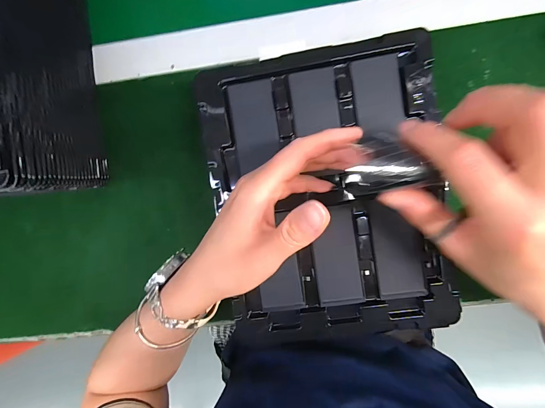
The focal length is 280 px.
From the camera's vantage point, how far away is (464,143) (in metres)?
0.15

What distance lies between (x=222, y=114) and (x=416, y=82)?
17.9 cm

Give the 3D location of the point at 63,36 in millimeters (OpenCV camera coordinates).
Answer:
(-206, -166, 282)

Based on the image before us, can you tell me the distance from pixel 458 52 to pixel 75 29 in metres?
0.40

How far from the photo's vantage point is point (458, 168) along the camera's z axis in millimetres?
147

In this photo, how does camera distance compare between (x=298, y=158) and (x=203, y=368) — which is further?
(x=203, y=368)

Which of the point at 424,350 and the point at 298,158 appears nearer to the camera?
the point at 298,158

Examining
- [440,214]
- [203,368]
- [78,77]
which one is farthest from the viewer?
[203,368]

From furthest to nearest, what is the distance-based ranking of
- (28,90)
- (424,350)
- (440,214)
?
1. (424,350)
2. (28,90)
3. (440,214)

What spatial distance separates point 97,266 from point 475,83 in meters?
0.47

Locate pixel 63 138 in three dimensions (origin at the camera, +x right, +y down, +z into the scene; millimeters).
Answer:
(-203, -64, 277)

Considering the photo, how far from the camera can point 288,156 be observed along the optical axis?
0.604 feet

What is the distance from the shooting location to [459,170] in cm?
14.7

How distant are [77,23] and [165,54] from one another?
0.09 meters

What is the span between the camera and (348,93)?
0.26m

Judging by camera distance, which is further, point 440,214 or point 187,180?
point 187,180

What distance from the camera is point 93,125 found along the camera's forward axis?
31.4 centimetres

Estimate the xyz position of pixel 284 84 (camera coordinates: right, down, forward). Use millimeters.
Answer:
(11, -114, 270)

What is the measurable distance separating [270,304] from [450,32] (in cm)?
34.0

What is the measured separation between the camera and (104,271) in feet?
1.15

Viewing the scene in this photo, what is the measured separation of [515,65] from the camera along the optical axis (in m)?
0.29

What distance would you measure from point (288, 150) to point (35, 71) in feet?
0.79

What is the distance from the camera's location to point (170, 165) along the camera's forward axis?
0.34 meters
